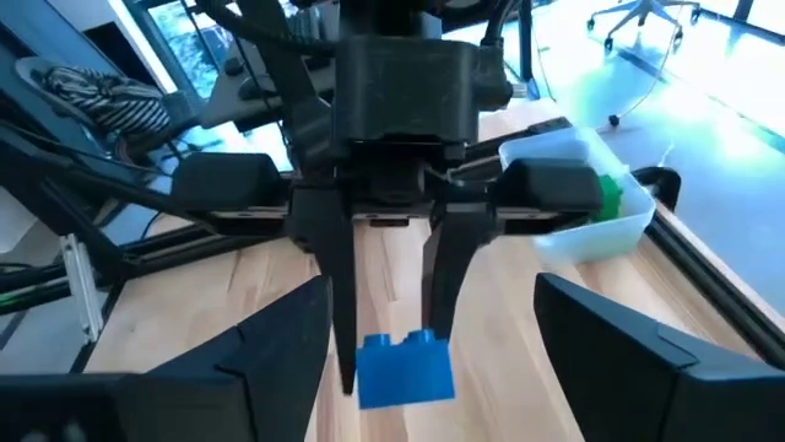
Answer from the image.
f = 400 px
- Give me the fingertip distance to the blue block. Round it.
- 4 centimetres.
